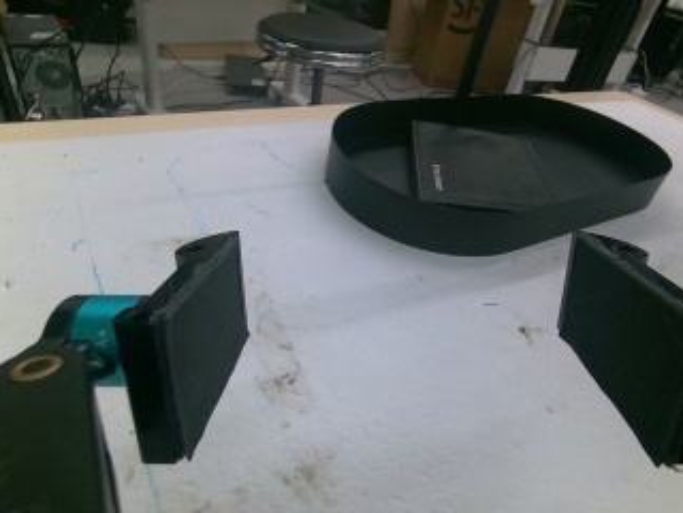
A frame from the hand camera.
- Tell me how far into the scene the oval black tray at (594, 201) sits, measured from the camera. In centimetres, please.
- 29.2 cm
- Need depth of the point at (112, 148) from the camera. In centimetres, please.
- 30.2 cm
- Quick one: depth of the point at (75, 249)? In centimetres, please.
- 22.5 cm
- What's the z-distance of the point at (415, 135) from the camera? In centimetres, please.
- 35.0 cm
- Where along the depth axis is the point at (176, 191), counting from the camera? In centimetres, please.
- 27.5 cm
- What's nearer the camera in this picture, the point at (419, 73) or the point at (124, 482)?
- The point at (124, 482)
- At what distance from the camera does the point at (293, 415) appear? In centimetres, please.
- 17.3 cm
